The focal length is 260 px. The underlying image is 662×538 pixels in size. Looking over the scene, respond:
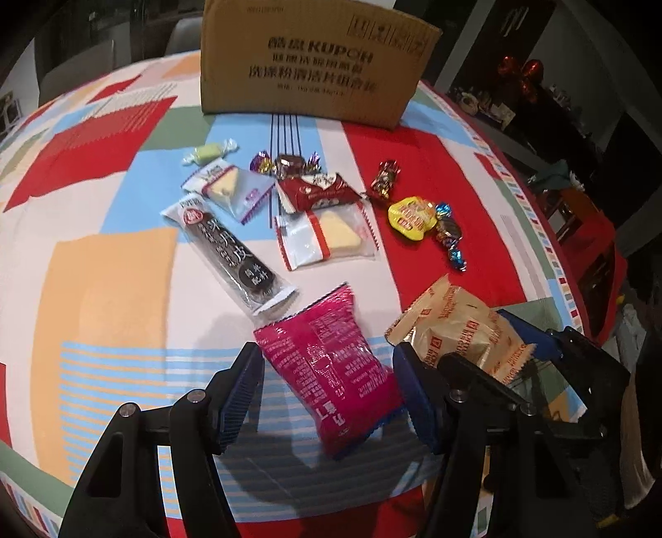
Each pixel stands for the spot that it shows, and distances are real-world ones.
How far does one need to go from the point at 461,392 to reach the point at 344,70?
0.28 meters

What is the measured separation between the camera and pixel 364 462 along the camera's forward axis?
0.11 metres

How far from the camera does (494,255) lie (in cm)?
21.2

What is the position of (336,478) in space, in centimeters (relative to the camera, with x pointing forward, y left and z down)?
(10.4, -0.4, 10.3)

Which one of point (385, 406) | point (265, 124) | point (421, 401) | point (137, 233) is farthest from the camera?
point (265, 124)

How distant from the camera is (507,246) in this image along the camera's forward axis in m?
0.23

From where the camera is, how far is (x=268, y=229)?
164 millimetres

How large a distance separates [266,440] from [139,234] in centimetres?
15.3

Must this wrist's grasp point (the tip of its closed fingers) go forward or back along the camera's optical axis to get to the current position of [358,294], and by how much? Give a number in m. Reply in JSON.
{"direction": "forward", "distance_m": 0.027}

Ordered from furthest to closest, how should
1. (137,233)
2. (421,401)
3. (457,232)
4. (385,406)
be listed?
(457,232), (137,233), (385,406), (421,401)

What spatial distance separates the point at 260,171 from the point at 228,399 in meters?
0.16

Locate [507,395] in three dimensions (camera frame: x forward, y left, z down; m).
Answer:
(0.084, -0.079, 0.050)

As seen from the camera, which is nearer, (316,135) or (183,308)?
(183,308)

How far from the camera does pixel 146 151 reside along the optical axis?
0.17 m

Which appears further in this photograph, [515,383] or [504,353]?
[515,383]

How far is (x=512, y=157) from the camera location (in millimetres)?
2060

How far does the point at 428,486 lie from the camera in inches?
4.26

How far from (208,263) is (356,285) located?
3.66 inches

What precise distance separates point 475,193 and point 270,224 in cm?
24.5

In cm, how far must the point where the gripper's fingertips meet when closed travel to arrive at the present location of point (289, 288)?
4.1

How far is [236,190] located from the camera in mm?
163

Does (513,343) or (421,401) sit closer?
(421,401)

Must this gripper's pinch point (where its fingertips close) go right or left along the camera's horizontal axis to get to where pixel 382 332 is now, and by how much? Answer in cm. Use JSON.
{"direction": "right", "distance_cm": 3.3}

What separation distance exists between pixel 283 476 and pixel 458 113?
65.7cm

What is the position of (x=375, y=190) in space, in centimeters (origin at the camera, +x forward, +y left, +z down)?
(19.5, -3.8, -7.4)

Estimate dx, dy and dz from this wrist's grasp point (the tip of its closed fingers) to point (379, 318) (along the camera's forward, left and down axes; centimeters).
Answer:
(2.2, -3.2, -1.2)

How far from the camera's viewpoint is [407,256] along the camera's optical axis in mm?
181
